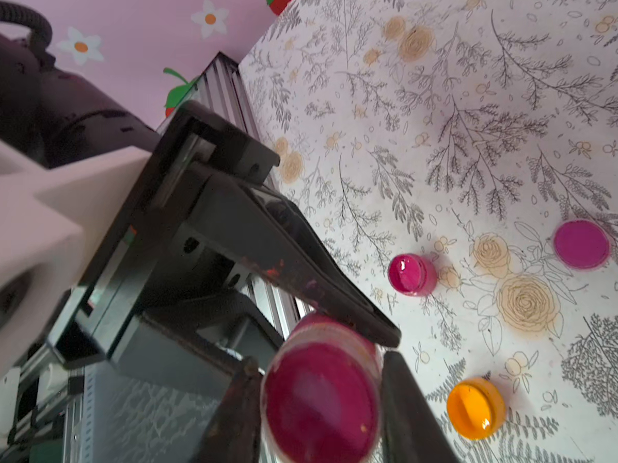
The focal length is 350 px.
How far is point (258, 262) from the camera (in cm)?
11.2
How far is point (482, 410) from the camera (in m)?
0.232
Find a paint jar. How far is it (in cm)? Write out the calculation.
Position in the image: (312, 434)
Edge pixels: (267, 370), (379, 432)
Span in pixels = sqrt((379 - 267)^2 + (432 - 370)^2) = 128 px
Actual span ≈ 2.8 cm
Distance = focal length * actual span / span in pixels = 350 * 2.8 / 128 = 7.7 cm
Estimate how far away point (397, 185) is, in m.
0.338
